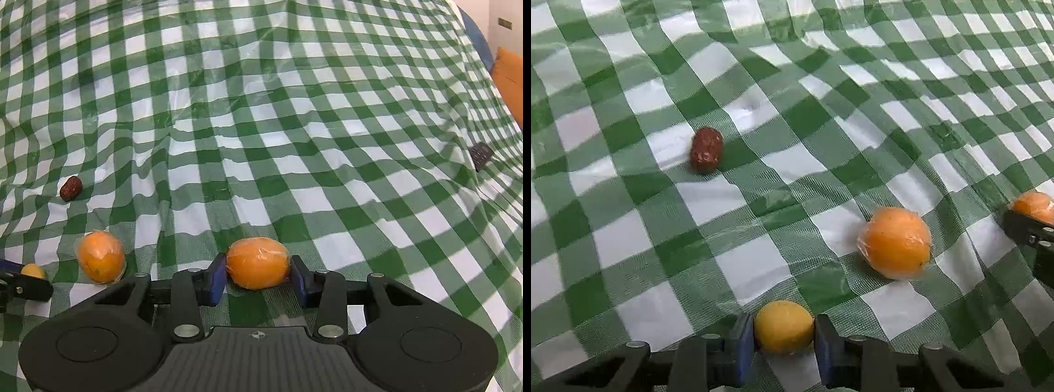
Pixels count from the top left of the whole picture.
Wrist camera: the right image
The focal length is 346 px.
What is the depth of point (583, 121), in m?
0.220
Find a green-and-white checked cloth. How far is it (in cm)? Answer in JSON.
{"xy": [750, 68], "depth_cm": 24.8}
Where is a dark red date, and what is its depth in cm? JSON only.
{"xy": [706, 149], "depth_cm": 21.0}
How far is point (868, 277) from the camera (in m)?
0.187
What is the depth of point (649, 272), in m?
0.178
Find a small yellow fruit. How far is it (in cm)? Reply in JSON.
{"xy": [783, 331], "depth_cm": 13.7}
